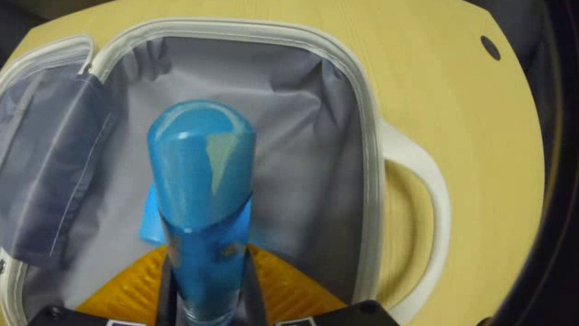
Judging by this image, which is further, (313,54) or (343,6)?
(343,6)

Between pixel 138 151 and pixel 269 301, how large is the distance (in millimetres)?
203

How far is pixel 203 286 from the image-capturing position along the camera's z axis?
0.11 meters

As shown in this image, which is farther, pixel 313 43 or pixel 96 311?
pixel 313 43

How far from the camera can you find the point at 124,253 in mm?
203

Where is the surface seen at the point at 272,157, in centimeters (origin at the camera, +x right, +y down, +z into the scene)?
(-1.3, -0.5, 23.5)

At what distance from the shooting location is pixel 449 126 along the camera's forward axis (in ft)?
0.89

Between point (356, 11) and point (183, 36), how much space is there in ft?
0.89

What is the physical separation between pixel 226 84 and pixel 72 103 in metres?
0.14

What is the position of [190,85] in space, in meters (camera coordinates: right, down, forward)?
(-0.093, -0.083, 0.252)

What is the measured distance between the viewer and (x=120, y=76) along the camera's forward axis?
0.21 m

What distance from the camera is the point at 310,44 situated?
0.638 ft

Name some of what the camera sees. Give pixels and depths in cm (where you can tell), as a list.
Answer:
- blue bottle (202, 213)
- open suitcase (366, 147)
- light blue tube (203, 173)
- white loop handle (428, 220): 23.3 cm

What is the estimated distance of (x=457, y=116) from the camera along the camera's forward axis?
0.900 ft

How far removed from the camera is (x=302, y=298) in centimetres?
10.5

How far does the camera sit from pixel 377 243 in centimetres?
15.1

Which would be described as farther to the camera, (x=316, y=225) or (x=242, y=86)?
(x=242, y=86)

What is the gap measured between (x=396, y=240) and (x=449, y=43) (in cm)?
29.3
